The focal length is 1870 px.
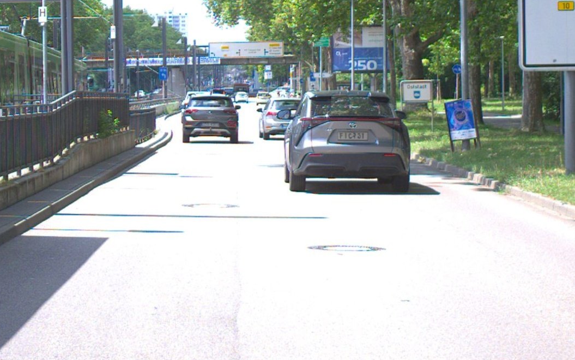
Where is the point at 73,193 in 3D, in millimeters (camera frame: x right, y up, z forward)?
(-2938, -184, 25532)

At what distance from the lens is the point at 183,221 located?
2199 centimetres

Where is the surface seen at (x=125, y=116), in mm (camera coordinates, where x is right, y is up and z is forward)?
(-3611, 1409, 41618)

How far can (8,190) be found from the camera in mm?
21311

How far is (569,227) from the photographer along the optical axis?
21500 mm

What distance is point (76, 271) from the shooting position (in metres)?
15.8

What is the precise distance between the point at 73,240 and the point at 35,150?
6219 mm

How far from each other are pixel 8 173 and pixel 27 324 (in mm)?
10176

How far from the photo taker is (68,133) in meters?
29.1

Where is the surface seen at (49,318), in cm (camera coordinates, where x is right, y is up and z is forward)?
(-157, -91, 1232)

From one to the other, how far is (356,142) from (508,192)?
2718 mm

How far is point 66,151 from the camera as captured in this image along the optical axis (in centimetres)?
2894

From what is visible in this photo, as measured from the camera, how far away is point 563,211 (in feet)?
82.0

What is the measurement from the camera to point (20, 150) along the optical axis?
23.3 metres

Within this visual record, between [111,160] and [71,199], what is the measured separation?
11.8 m

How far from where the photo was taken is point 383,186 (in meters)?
30.9
